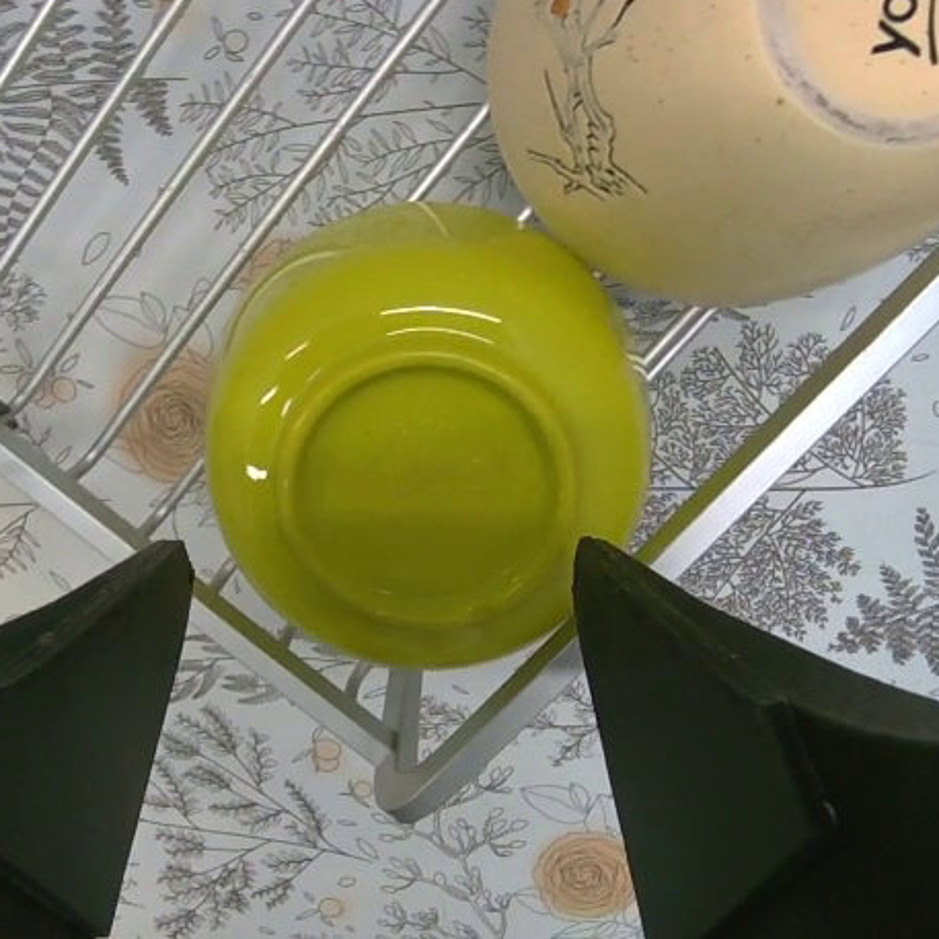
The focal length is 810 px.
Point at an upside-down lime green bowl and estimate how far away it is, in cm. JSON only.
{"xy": [428, 434], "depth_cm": 15.5}
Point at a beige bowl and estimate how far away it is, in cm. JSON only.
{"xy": [798, 97], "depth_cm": 12.5}
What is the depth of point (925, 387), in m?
0.241
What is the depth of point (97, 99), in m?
0.232
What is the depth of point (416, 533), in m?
0.160
